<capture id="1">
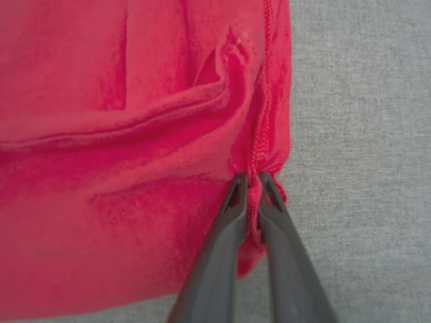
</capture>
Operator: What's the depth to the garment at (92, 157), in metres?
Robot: 0.101
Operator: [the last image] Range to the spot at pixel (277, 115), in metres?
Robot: 0.094
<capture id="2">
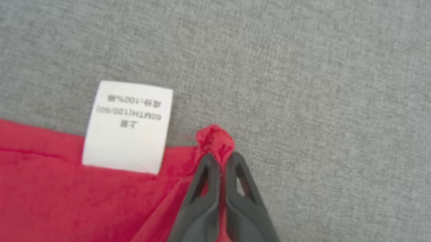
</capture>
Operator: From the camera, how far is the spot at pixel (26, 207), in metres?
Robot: 0.090
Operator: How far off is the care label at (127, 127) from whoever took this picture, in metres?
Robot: 0.098
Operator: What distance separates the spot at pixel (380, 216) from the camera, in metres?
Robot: 0.123
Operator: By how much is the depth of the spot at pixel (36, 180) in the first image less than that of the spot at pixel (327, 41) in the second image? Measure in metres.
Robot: 0.033
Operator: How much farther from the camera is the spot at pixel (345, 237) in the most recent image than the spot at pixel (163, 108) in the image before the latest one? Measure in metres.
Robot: 0.022
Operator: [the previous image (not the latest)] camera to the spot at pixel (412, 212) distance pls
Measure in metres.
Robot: 0.090
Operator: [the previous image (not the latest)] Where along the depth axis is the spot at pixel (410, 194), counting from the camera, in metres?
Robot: 0.091
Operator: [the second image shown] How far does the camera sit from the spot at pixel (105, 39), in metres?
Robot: 0.110
